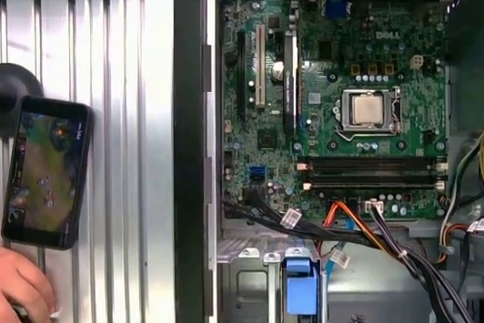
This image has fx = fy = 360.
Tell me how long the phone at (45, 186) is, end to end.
about 16.4 cm
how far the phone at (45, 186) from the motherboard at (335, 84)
about 34.4 cm
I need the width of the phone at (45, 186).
about 8.4 cm
